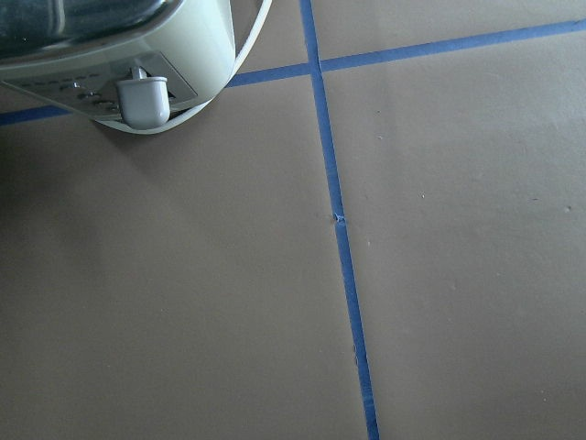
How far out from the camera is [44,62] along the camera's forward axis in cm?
20.2

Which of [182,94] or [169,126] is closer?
[182,94]

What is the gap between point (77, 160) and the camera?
1.221ft

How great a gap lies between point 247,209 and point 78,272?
0.526 feet

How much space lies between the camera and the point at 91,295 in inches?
14.93

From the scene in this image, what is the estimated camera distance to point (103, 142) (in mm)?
372

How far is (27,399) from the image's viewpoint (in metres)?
0.383

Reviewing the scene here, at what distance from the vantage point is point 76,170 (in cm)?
37.3

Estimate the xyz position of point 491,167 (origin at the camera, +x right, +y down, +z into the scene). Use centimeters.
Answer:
(17.6, -4.9, 38.0)

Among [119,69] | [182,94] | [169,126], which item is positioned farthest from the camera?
[169,126]

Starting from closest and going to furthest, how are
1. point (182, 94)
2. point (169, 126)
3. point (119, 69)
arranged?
point (119, 69), point (182, 94), point (169, 126)

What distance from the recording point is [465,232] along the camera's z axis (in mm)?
383

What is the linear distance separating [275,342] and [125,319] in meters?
0.135

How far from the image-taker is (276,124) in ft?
1.226

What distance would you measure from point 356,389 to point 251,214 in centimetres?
18.5

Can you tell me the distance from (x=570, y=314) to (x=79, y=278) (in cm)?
44.6

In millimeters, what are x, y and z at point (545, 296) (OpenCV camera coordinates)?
(229, 67, 387)

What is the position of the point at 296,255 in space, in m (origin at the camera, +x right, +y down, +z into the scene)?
(0.002, 0.029, 0.381)

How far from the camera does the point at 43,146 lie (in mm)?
371

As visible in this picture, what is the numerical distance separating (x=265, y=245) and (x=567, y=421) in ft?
1.066

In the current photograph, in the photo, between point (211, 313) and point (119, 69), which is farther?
point (211, 313)

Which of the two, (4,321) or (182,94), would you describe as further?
(4,321)

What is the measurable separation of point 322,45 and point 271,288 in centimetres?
21.8
